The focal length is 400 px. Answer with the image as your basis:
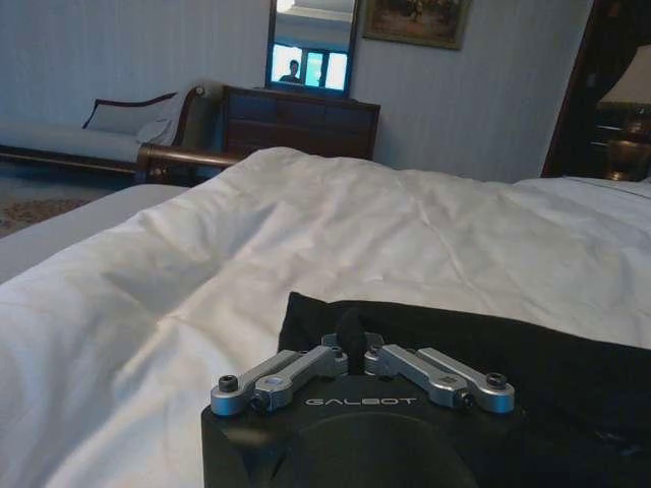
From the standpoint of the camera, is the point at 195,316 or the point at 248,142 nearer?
the point at 195,316

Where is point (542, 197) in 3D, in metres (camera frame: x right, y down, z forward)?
(0.640, -0.153, 1.188)

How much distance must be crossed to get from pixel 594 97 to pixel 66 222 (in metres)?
3.661

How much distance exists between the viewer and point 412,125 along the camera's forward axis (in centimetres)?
343.6

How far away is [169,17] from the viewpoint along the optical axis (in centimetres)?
317.4

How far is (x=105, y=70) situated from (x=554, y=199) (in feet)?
11.648

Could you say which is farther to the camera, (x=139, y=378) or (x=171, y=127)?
(x=171, y=127)

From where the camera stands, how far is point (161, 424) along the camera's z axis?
0.256 metres

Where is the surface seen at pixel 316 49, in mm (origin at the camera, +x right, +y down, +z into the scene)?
(-85, -1615, 3226)

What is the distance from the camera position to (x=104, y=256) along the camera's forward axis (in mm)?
360

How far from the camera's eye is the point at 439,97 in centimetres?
336.1

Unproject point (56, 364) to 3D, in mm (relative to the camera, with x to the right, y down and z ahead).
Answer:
(-168, 72, 247)

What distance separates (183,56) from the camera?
10.722 ft

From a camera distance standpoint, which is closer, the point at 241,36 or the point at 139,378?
the point at 139,378

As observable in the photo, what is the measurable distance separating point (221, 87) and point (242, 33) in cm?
66.3

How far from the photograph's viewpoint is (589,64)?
312.8 centimetres

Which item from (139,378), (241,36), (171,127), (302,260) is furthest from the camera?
(241,36)

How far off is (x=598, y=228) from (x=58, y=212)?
9.003 feet

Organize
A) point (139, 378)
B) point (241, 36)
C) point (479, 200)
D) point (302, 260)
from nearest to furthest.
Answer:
point (139, 378) < point (302, 260) < point (479, 200) < point (241, 36)

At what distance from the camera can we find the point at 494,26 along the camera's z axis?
318.7cm

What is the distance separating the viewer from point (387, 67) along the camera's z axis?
10.795 ft

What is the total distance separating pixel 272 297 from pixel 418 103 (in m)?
3.322

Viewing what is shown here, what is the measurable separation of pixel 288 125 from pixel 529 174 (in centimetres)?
216.5
